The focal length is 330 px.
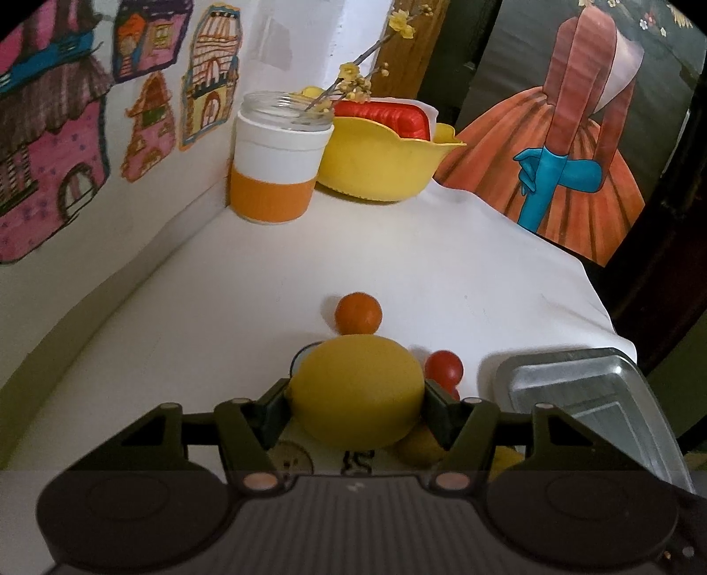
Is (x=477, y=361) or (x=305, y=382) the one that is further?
(x=477, y=361)

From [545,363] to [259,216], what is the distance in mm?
268

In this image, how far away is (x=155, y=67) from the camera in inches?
4.29

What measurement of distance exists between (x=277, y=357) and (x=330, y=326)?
0.146 ft

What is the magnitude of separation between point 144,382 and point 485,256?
1.156ft

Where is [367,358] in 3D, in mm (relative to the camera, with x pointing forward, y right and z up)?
(133, 5, -21)

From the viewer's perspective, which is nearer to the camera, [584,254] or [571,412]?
[571,412]

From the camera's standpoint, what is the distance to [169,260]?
0.213 meters

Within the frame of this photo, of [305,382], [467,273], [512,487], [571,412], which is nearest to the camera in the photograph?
[512,487]

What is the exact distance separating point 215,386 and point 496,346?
0.683ft

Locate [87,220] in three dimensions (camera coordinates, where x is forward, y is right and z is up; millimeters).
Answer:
(114, -129, 42)

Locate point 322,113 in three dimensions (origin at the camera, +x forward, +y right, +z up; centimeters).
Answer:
(24.4, -2.8, 16.5)

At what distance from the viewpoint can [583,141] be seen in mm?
567

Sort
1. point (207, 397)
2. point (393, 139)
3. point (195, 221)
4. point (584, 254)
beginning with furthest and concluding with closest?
1. point (584, 254)
2. point (393, 139)
3. point (195, 221)
4. point (207, 397)

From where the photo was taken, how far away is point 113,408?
5.02 inches

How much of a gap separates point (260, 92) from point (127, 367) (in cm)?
24.3

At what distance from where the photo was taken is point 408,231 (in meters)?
0.344

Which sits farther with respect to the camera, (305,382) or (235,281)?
(235,281)

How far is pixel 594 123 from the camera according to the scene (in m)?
0.528

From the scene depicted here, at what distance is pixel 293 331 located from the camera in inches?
8.01

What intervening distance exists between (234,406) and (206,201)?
0.711ft

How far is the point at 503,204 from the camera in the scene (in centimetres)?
72.6

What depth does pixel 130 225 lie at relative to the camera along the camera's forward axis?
0.484ft
